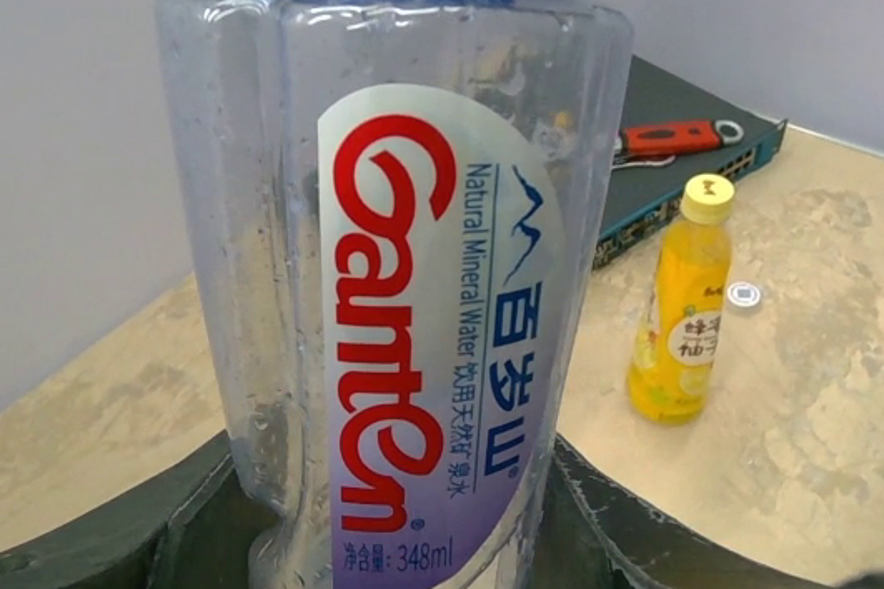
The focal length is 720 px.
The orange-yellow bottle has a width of 5 cm.
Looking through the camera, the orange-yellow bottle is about 51 cm away.
